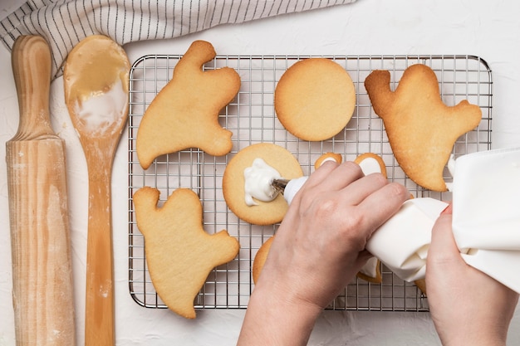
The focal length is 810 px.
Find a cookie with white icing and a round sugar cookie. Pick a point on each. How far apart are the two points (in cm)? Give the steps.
Cookie with white icing: at (239, 182), depth ≈ 74.2 cm
Round sugar cookie: at (315, 99), depth ≈ 74.3 cm
Offset in the image plane ≈ 10.3 cm
Depth offset = 74.3 - 74.2 = 0.1 cm
Distance = √(offset in the image plane² + depth offset²) = √(10.3² + 0.1²) = 10.3 cm
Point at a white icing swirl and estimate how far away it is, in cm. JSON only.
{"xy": [259, 182], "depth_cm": 73.2}
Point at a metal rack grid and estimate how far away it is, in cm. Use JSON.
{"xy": [268, 128], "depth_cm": 76.6}
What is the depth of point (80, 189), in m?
0.780
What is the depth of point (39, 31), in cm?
77.3
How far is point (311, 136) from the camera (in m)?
0.743
